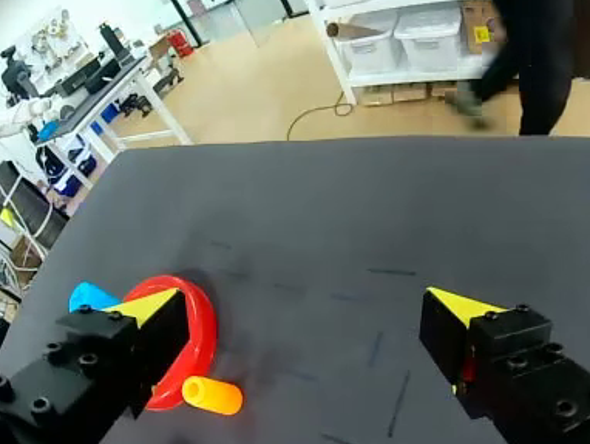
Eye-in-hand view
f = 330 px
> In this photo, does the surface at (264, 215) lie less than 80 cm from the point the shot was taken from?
Yes.
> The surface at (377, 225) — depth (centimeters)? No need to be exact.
Around 33 cm.
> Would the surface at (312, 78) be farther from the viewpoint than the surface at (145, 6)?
No.
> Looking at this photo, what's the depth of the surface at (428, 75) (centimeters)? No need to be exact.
Somewhere near 128 cm.
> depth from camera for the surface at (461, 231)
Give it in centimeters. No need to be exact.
The depth is 28 cm.
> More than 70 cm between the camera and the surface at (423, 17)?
Yes.
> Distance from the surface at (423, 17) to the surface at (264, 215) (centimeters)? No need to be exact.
I'd say 134 cm.
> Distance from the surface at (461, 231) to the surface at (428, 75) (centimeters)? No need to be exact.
About 128 cm apart.
